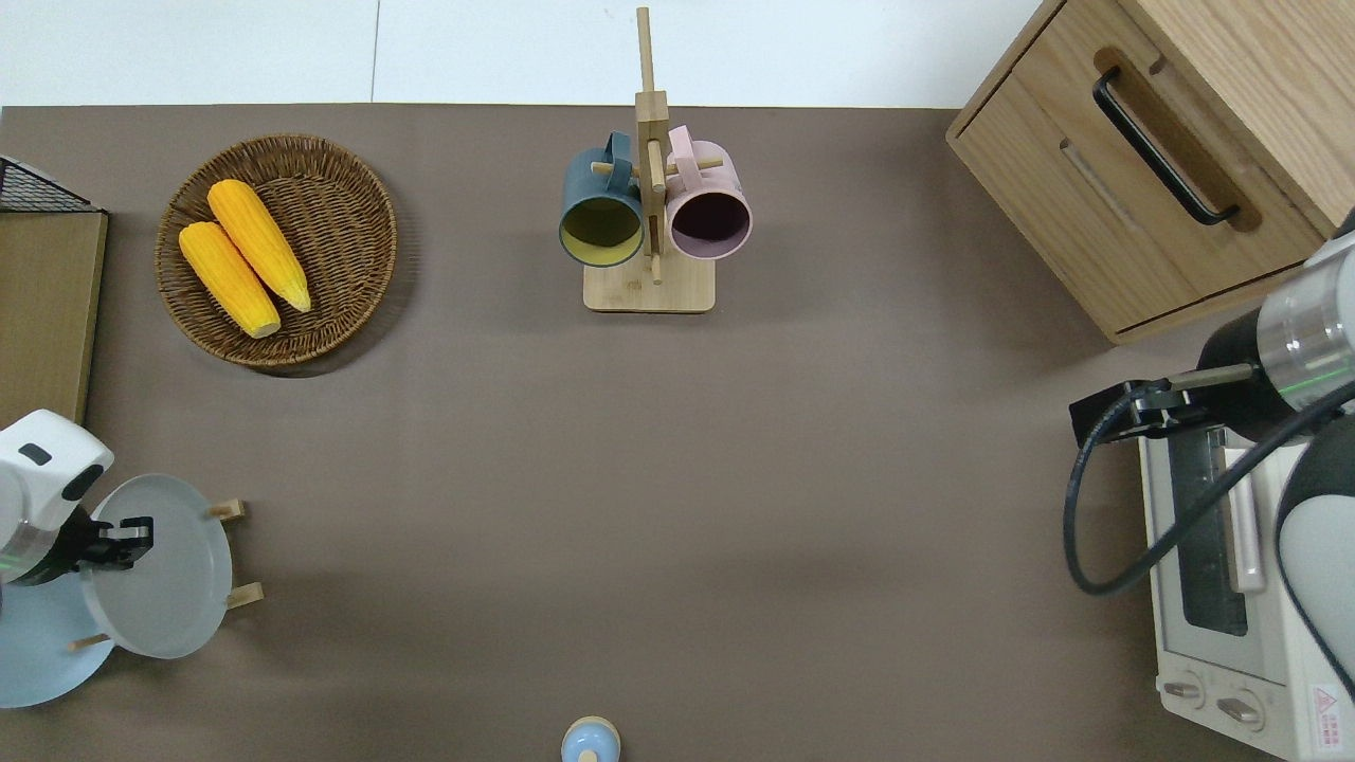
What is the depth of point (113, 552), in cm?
66.6
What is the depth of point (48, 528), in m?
0.534
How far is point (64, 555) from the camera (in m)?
0.572
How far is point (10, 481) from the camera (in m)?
0.506
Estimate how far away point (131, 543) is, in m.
0.641
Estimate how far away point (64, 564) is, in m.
0.579
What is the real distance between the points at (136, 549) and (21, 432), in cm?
15.2
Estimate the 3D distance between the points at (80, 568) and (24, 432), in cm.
18.4
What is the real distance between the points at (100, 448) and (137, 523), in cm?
11.7
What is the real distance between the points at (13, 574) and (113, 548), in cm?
14.5
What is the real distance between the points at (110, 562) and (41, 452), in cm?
17.5
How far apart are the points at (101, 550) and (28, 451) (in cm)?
13.0
